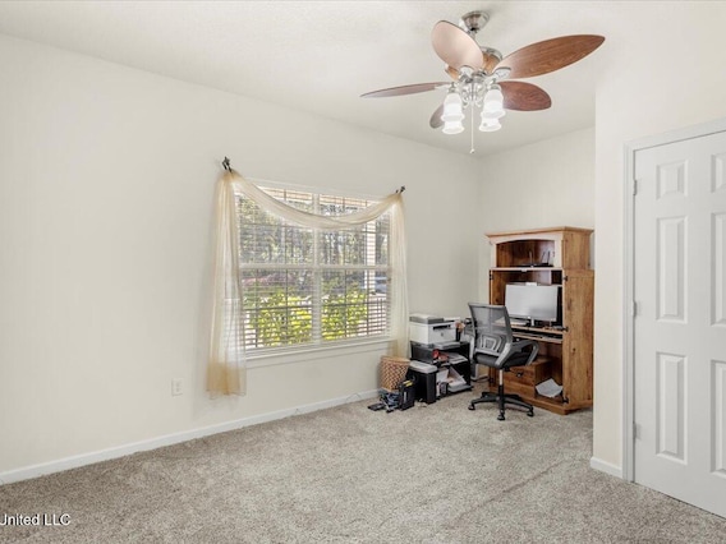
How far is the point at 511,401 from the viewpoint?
3.91 m

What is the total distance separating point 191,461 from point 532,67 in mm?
3180

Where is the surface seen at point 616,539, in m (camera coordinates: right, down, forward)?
(1.23, 1.30, 2.03)

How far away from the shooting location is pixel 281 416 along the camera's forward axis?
12.2ft

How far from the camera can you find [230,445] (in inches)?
124

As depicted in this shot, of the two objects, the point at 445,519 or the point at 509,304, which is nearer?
the point at 445,519

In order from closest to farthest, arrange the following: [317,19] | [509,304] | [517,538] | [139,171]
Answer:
1. [517,538]
2. [317,19]
3. [139,171]
4. [509,304]

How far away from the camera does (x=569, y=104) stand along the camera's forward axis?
3.59 m

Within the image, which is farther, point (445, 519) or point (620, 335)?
point (620, 335)

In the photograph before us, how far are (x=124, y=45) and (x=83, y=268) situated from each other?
1494 mm

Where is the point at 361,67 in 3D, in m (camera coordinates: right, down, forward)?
(-0.01, -1.45, 2.96)

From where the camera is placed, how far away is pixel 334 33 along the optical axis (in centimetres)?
256

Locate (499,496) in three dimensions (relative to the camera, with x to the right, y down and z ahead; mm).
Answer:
(784, 1293, 2415)

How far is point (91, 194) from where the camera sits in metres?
2.89

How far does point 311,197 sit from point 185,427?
7.24 feet

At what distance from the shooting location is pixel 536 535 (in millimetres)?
2049

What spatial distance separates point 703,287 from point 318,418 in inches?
115

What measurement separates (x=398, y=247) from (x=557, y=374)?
215cm

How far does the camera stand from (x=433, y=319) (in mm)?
4415

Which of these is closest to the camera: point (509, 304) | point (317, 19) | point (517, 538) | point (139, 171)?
point (517, 538)

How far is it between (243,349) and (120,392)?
0.89 m

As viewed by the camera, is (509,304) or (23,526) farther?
(509,304)

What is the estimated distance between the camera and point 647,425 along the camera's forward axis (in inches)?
100
